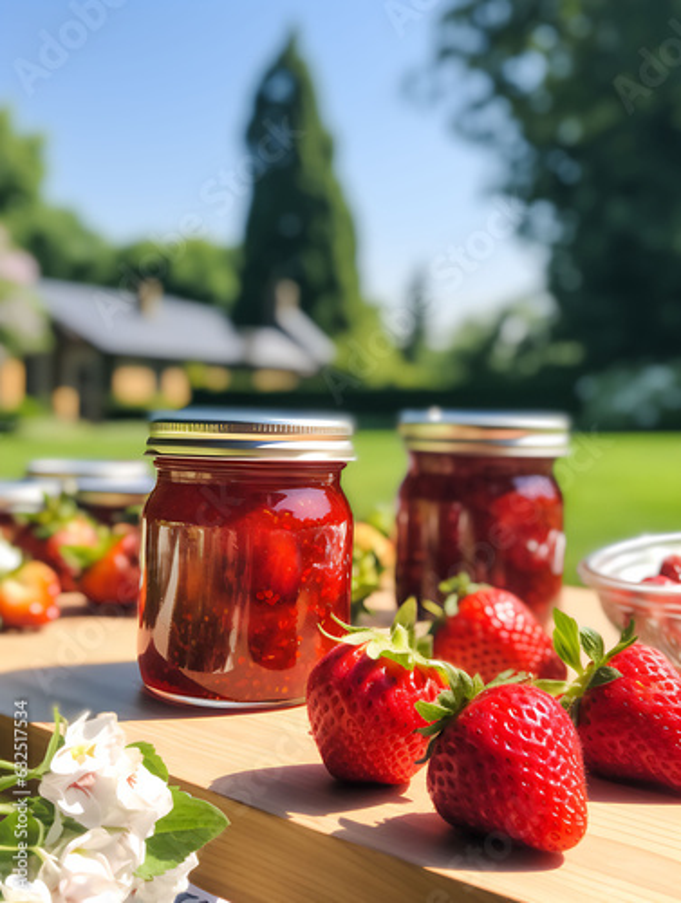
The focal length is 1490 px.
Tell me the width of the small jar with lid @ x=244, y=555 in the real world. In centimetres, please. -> 7.0
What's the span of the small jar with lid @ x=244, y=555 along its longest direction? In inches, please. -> 3.9
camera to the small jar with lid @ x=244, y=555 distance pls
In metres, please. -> 0.489
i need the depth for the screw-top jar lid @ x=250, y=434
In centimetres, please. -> 49.2
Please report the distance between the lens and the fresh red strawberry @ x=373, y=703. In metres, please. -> 0.438
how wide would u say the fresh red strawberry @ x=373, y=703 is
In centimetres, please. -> 3.6
